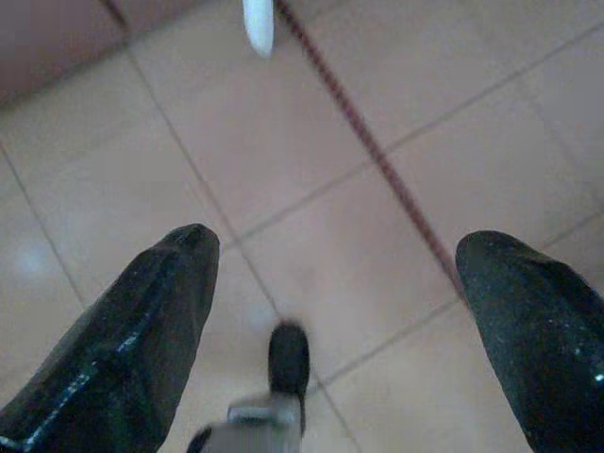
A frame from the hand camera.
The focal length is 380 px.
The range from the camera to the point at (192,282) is 7.9 centimetres.
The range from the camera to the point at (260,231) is 68.2 centimetres.
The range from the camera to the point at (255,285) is 67.1 centimetres.
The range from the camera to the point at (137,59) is 72.1 centimetres.
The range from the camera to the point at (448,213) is 68.3 centimetres.
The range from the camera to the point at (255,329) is 66.1 centimetres.
